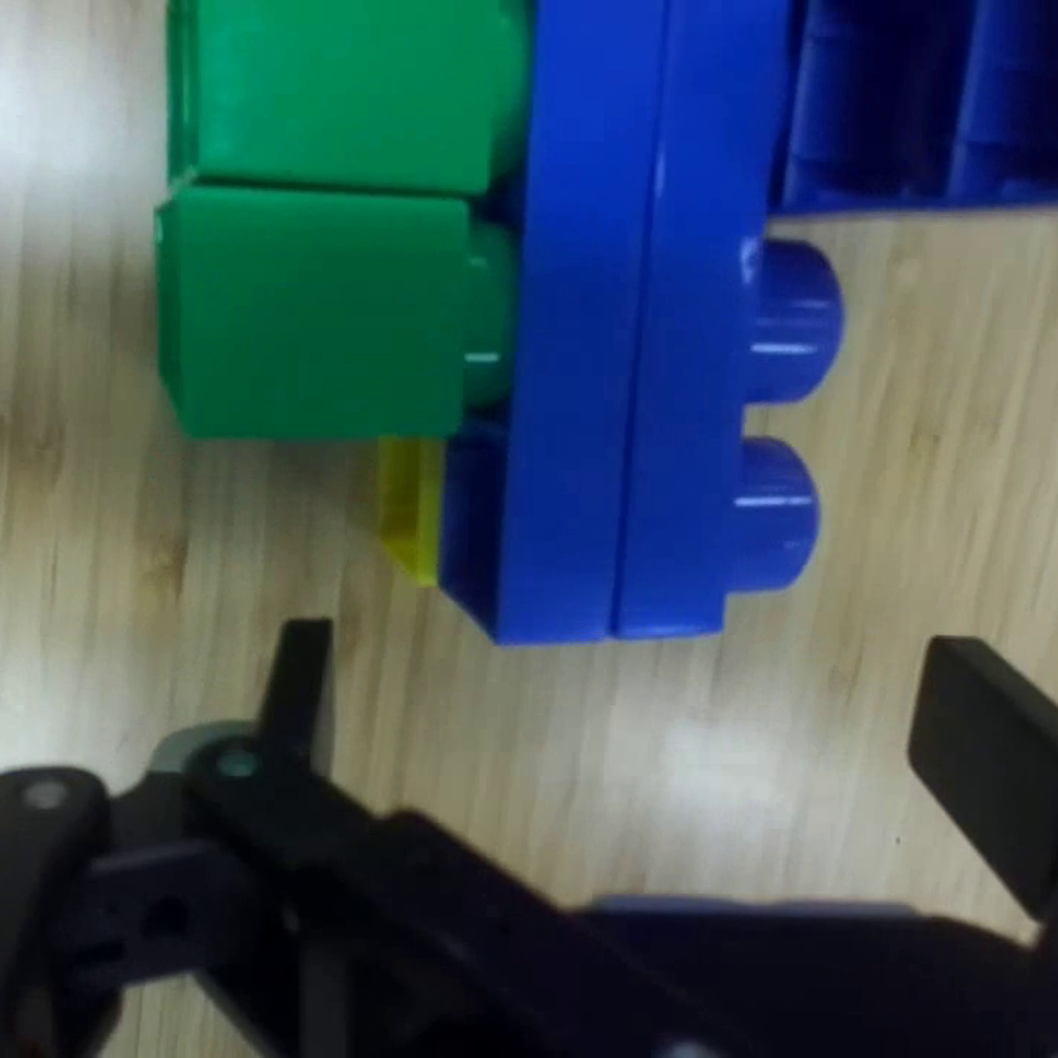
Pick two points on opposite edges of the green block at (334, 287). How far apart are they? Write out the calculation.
True size ~ 2.9 cm
Endpoints: (330, 436), (337, 194)
Size in the image = sqrt((337 - 330)**2 + (436 - 194)**2) = 242 px
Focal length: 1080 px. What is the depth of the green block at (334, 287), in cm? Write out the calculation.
Distance from the camera = focal length * true size / size in the image = 1080 * 2.9 / 242 = 12.9 cm
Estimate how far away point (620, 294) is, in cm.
14.4
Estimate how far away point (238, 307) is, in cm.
13.0
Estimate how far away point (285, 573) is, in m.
0.21
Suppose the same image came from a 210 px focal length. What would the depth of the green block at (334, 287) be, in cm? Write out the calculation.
Distance from the camera = focal length * true size / size in the image = 210 * 2.9 / 242 = 2.5 cm
